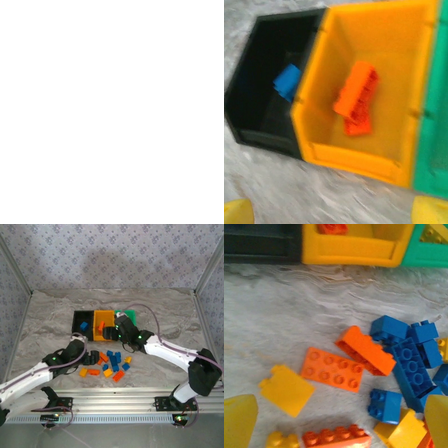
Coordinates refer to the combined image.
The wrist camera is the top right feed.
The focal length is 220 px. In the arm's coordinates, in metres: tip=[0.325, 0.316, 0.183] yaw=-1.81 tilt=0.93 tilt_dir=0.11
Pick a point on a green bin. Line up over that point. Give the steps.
Green bin: pixel (447, 130)
Going straight down, the gripper lands at: (398, 215)
Offset right in the picture ~ 0.064 m
Offset up in the picture ~ 0.081 m
Picture right, in the arm's axes = (cos(yaw), sin(yaw)) = (cos(-1.81), sin(-1.81)) = (-0.237, -0.972)
Picture up, in the arm's axes = (-sin(yaw), cos(yaw)) = (0.972, -0.237)
Move = offset right * picture right + offset up * picture up = 0.064 * (-0.237, -0.972) + 0.081 * (0.972, -0.237) = (0.064, -0.081) m
Target = tip + move = (0.325, 0.316) + (0.064, -0.081) = (0.389, 0.235) m
Length of the move = sqrt(0.064**2 + (-0.081)**2) = 0.103 m
Lined up before moving (within 0.02 m)? 0.103 >= 0.02, so no
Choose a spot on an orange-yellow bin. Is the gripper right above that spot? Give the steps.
Orange-yellow bin: pixel (374, 158)
Going straight down, the gripper lands at: (398, 215)
Offset right in the picture ~ -0.007 m
Offset up in the picture ~ 0.050 m
Picture right, in the arm's axes = (cos(yaw), sin(yaw)) = (cos(-1.81), sin(-1.81)) = (-0.237, -0.972)
Picture up, in the arm's axes = (-sin(yaw), cos(yaw)) = (0.972, -0.237)
Move = offset right * picture right + offset up * picture up = -0.007 * (-0.237, -0.972) + 0.050 * (0.972, -0.237) = (0.050, -0.005) m
Target = tip + move = (0.325, 0.316) + (0.050, -0.005) = (0.375, 0.311) m
Length of the move = sqrt(0.050**2 + (-0.005)**2) = 0.050 m
Lined up (within 0.02 m)? 0.050 >= 0.02, so no
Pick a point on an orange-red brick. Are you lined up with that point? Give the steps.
Orange-red brick: pixel (356, 96)
Going straight down, the gripper lands at: (398, 215)
Offset right in the picture ~ -0.019 m
Offset up in the picture ~ 0.119 m
Picture right, in the arm's axes = (cos(yaw), sin(yaw)) = (cos(-1.81), sin(-1.81)) = (-0.237, -0.972)
Picture up, in the arm's axes = (-sin(yaw), cos(yaw)) = (0.972, -0.237)
Move = offset right * picture right + offset up * picture up = -0.019 * (-0.237, -0.972) + 0.119 * (0.972, -0.237) = (0.120, -0.010) m
Target = tip + move = (0.325, 0.316) + (0.120, -0.010) = (0.445, 0.306) m
Length of the move = sqrt(0.120**2 + (-0.010)**2) = 0.120 m
Lined up (within 0.02 m)? 0.120 >= 0.02, so no
